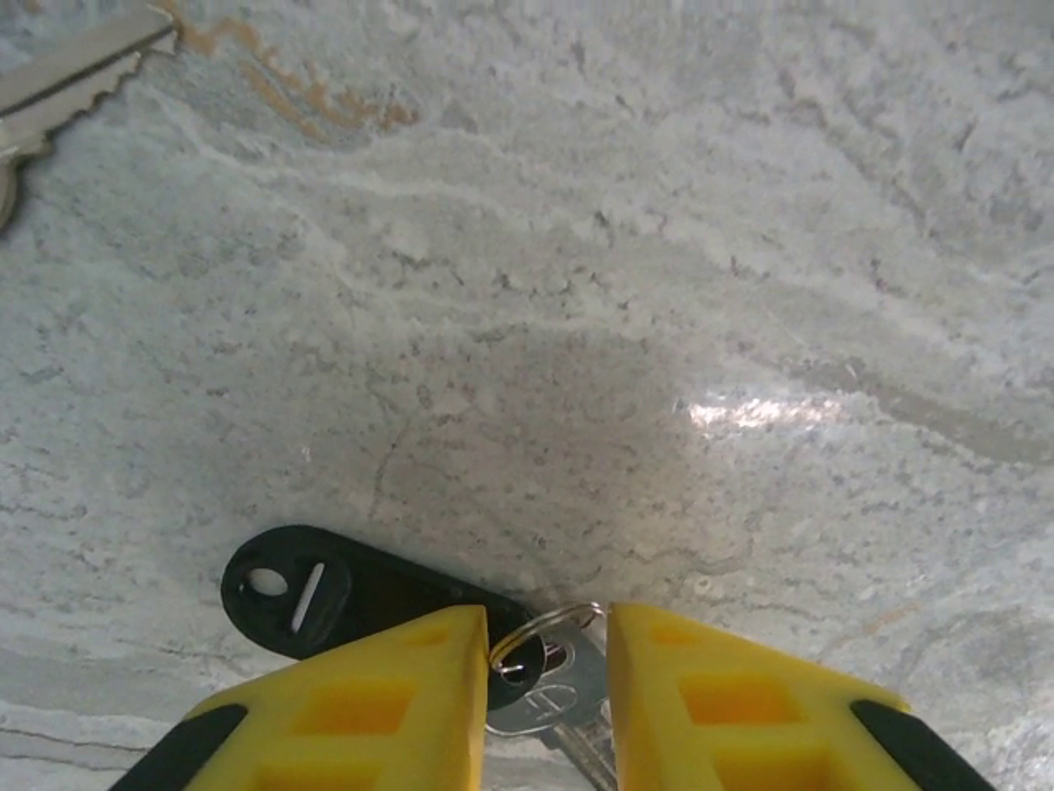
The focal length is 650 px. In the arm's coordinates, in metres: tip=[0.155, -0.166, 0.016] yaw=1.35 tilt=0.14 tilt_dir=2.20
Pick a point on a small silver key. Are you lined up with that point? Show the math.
Small silver key: pixel (560, 707)
Going straight down, the gripper lands at: (541, 616)
Offset right in the picture ≈ 0.003 m
Offset up in the picture ≈ -0.020 m
Picture right, in the arm's axes = (cos(yaw), sin(yaw)) = (cos(1.35), sin(1.35)) = (0.219, 0.976)
Picture up, in the arm's axes = (-sin(yaw), cos(yaw)) = (-0.976, 0.219)
Move = offset right × picture right + offset up × picture up = 0.003 × (0.219, 0.976) + (-0.020) × (-0.976, 0.219) = (0.020, -0.001) m
Target = tip + move = (0.155, -0.166) + (0.020, -0.001) = (0.175, -0.167) m
Length of the move = √(0.020² + (-0.001)²) = 0.02002 m
Lined up (within 0.02 m)? 0.02002 ≥ 0.02, so no
